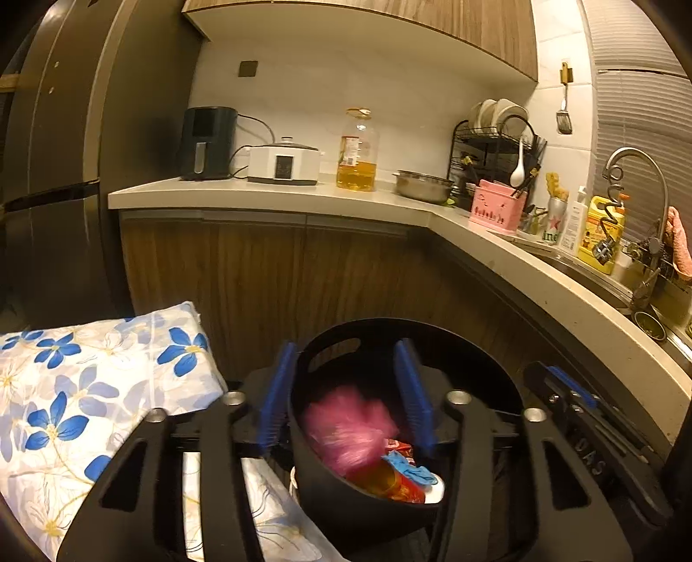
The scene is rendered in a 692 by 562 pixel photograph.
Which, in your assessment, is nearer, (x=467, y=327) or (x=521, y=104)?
(x=467, y=327)

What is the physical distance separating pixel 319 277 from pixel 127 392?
0.608 meters

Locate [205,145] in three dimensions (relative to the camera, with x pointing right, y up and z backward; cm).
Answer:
(-51.7, 51.0, -80.0)

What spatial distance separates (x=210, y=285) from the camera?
0.740 meters

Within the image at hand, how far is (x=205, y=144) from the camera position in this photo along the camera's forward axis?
80.0 centimetres

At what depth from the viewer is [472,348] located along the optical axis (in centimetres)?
28.1

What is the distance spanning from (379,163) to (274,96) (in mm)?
598

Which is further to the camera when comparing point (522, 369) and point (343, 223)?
point (343, 223)

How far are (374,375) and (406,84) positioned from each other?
131.5 centimetres

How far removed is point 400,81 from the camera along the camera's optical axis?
1.010 metres

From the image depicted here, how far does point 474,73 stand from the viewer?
91.7 centimetres

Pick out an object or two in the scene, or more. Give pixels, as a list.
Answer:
- black bin (366, 497)

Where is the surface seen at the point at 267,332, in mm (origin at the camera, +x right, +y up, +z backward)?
(-250, -163, -838)

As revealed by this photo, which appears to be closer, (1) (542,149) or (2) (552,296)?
(2) (552,296)

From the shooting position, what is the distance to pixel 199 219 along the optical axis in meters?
0.655

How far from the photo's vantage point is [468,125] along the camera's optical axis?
1.003 meters

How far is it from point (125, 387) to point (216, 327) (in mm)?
599

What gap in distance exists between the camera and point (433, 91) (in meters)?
1.039
